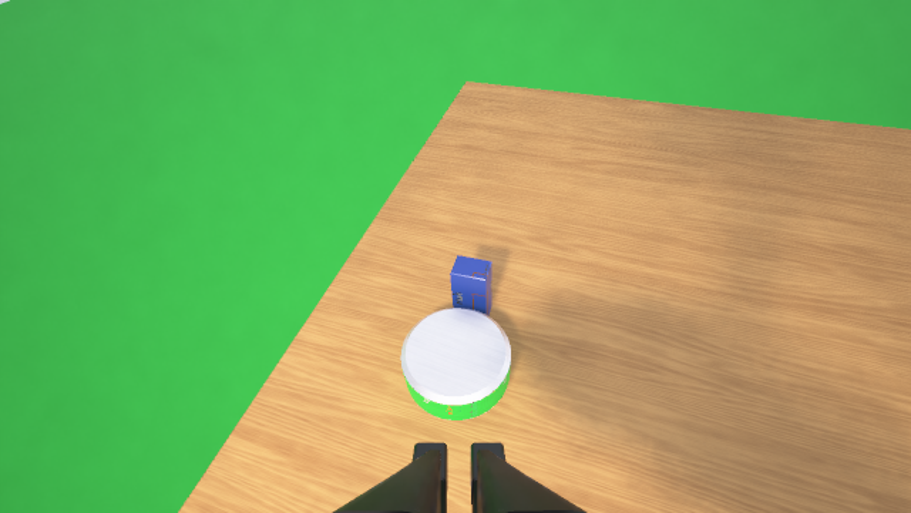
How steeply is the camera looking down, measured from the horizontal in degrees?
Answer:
Approximately 47 deg.
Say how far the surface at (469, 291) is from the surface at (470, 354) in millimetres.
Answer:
Approximately 54 millimetres.
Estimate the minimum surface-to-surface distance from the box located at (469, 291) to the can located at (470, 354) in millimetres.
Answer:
Approximately 7 millimetres.
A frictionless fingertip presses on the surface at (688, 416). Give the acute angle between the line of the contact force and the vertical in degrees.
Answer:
Approximately 0 deg.
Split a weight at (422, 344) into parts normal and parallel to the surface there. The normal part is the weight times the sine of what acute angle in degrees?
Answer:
Approximately 90 deg.
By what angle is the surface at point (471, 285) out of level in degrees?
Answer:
Approximately 89 deg.
